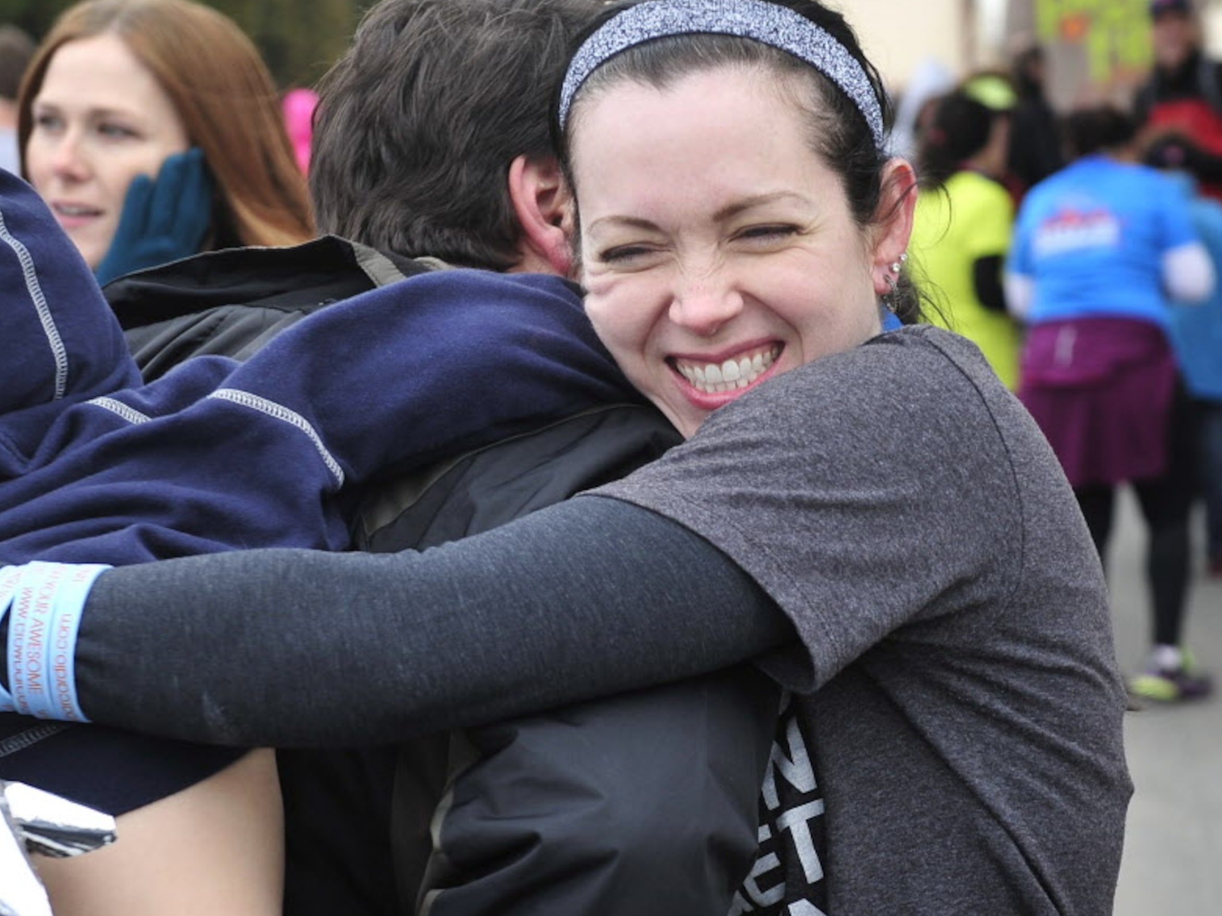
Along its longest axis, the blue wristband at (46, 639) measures 0.2ft.
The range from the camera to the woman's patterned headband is 4.5ft.
